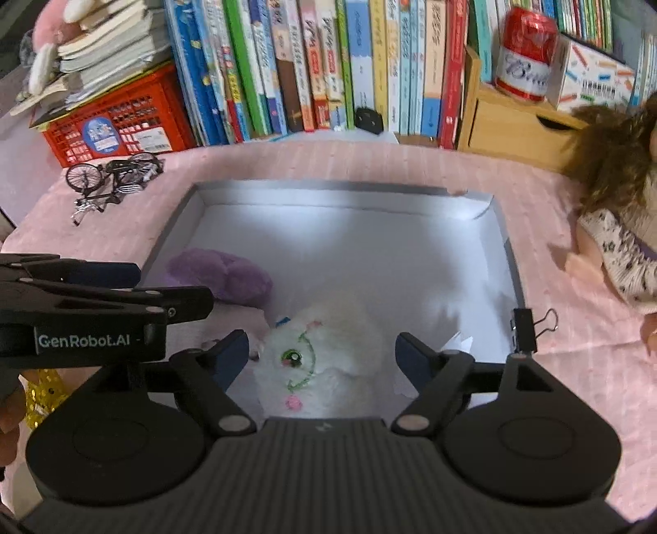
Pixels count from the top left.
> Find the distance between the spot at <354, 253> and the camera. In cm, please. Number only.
26.0
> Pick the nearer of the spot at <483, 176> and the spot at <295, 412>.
spot at <295, 412>
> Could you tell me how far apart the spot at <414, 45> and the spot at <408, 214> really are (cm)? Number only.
21.5
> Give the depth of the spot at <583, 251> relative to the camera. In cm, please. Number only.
22.2
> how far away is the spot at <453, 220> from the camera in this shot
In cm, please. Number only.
27.0
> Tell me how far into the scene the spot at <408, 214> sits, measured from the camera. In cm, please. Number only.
27.9
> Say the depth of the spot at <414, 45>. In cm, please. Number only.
28.8
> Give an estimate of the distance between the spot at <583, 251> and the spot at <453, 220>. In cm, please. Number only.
14.5
